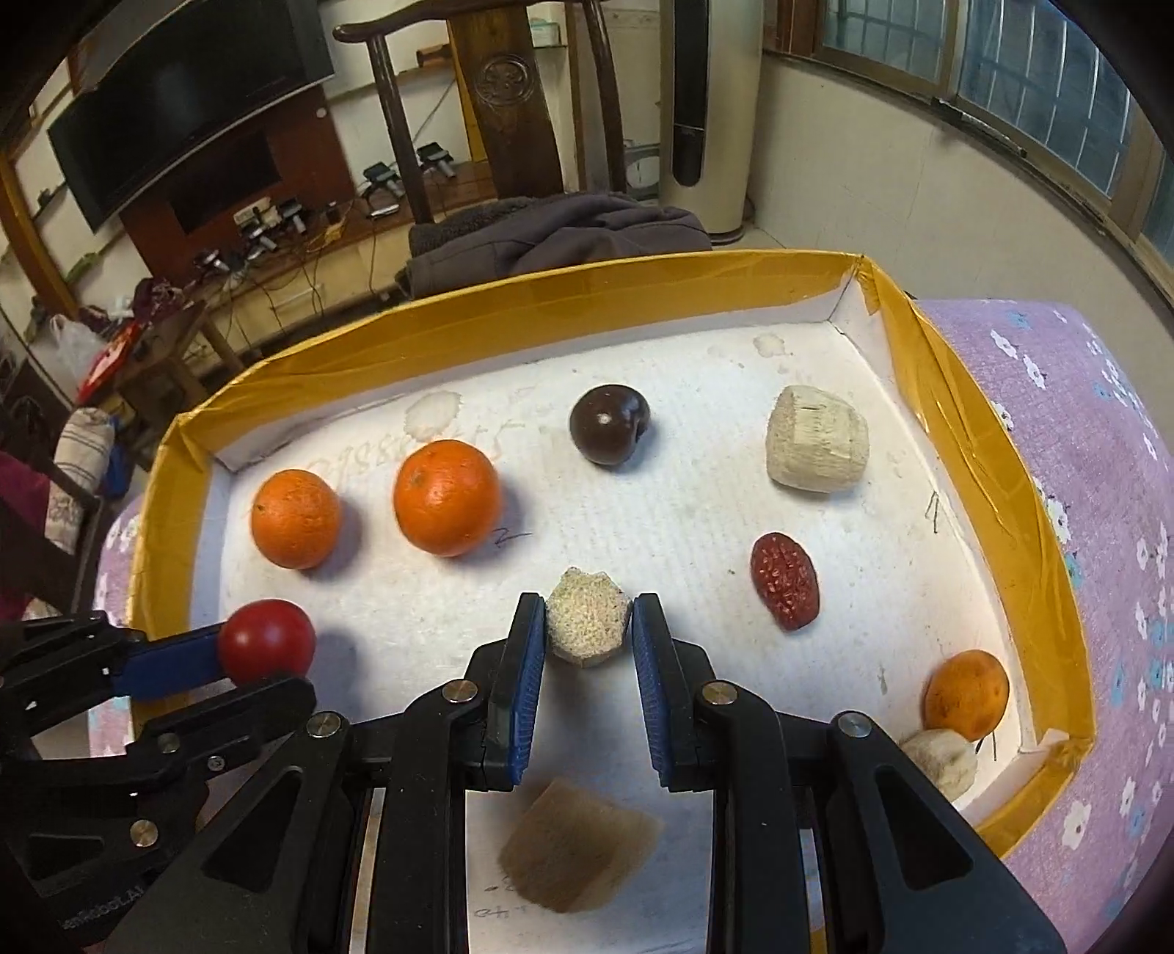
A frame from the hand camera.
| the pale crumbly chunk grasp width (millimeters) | 21 |
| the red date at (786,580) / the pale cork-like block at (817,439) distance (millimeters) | 44 |
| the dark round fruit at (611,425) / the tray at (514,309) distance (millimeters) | 57 |
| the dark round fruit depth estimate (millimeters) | 141 |
